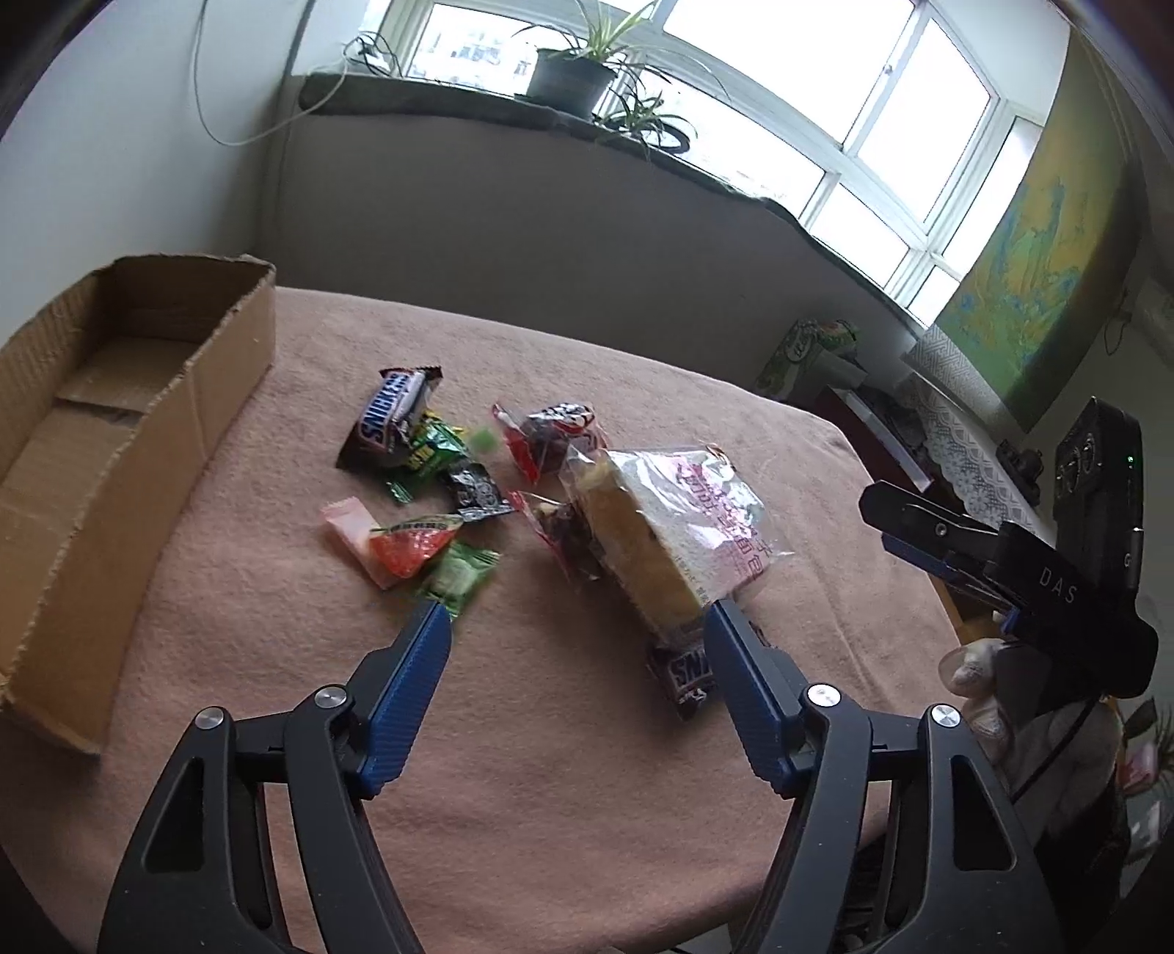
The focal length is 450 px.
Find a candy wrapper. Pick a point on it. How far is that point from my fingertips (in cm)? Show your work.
Where the fingertips would meet: pixel (577, 605), depth ≈ 13.1 cm
Candy wrapper: pixel (540, 439), depth ≈ 23.5 cm
Forward = object depth - fingertip depth = 23.5 - 13.1 = 10.4 cm
Right of the fingertips ≈ -2.0 cm
Down from the fingertips ≈ -6.0 cm
Straight-line distance = √(forward² + right² + down²) = √(10.4² + (-2.0)² + (-6.0)²) = 12.2 cm
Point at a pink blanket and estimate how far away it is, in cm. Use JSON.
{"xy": [556, 813], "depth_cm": 13.6}
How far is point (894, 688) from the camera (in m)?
0.240
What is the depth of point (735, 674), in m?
0.086
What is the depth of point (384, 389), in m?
0.226
